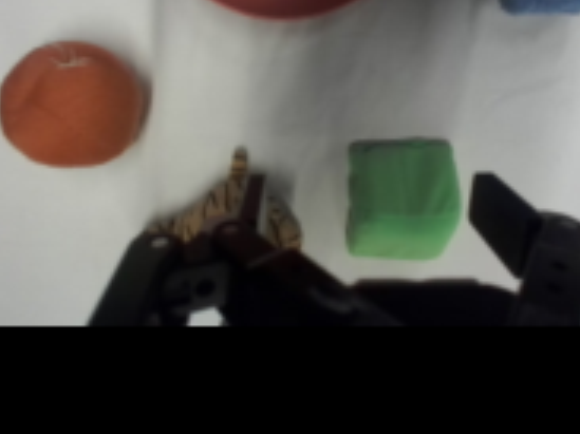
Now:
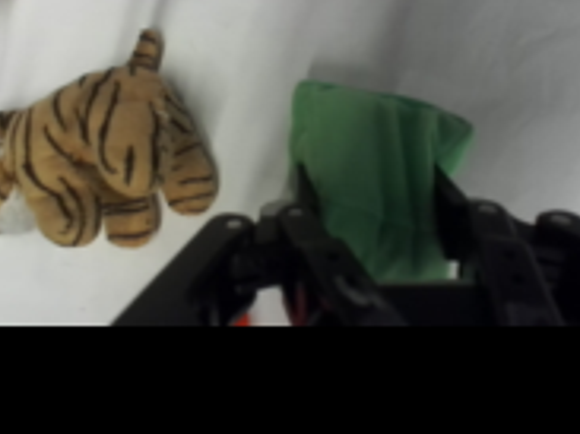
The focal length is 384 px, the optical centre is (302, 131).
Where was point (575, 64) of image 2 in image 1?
[521, 107]
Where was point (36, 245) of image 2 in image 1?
hidden
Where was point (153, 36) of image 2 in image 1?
[240, 154]
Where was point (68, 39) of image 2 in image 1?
[183, 165]
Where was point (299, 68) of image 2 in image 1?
[340, 149]
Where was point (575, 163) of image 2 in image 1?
[534, 167]
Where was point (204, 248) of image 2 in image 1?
on the gripper
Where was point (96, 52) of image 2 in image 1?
[203, 168]
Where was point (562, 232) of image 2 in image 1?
on the gripper
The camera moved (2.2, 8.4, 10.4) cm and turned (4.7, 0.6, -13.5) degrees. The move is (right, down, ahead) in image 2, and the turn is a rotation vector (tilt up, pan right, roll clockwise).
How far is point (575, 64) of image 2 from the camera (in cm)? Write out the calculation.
Match in image 1: (521, 107)
Lens distortion: small
Corrected for the turn = (521, 107) rotated by (-4.7, -0.6, 13.5) degrees = (512, 189)
Parallax in y = 189 - 64 = 125 px
Pixels from centre = 189 - 131 = 58 px
Depth = (focal length × move down - pixels from centre × move ahead) / parallax = (384 × 8.4 - 58 × 10.4) / 125 = (3225.6 - 603.2) / 125 = 2622.4 / 125 = 21.0 cm
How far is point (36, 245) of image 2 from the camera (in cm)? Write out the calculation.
Match in image 1: hidden, so can't triangulate
Depth ≈ 24.4 cm
